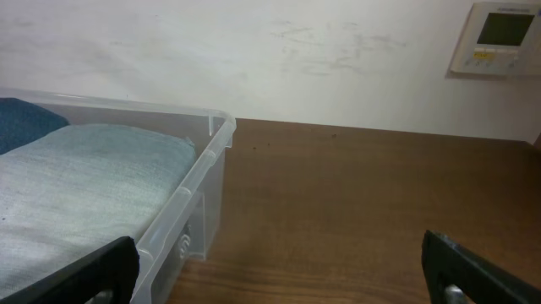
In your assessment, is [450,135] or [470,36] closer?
[470,36]

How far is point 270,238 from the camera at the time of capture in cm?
32.3

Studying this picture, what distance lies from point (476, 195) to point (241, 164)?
0.38 meters

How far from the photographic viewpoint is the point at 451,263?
74 mm

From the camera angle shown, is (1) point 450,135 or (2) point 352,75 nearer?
(2) point 352,75

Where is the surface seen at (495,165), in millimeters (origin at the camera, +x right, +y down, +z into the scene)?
(432, 26, 516)

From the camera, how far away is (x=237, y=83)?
0.60 m

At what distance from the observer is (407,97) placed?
0.59 m

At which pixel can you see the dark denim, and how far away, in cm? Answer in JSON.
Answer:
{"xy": [24, 118], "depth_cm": 28.0}

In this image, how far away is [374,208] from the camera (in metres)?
0.38

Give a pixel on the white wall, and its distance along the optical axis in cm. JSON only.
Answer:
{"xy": [253, 58], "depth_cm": 56.8}

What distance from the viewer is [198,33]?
549mm

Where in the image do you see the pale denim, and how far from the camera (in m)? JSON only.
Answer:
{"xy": [84, 176], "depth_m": 0.218}

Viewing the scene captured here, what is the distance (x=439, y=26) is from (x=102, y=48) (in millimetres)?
676

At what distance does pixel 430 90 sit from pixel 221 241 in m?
0.53

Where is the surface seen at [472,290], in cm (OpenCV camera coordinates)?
(4.9, 3.4, 6.5)

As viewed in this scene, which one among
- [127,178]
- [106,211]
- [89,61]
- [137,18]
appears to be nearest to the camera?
[106,211]

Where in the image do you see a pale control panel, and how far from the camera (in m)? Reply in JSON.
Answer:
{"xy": [503, 38], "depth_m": 0.501}

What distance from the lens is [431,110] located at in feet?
1.96

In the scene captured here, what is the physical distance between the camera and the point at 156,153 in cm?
26.0

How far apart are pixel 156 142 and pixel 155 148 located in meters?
0.01
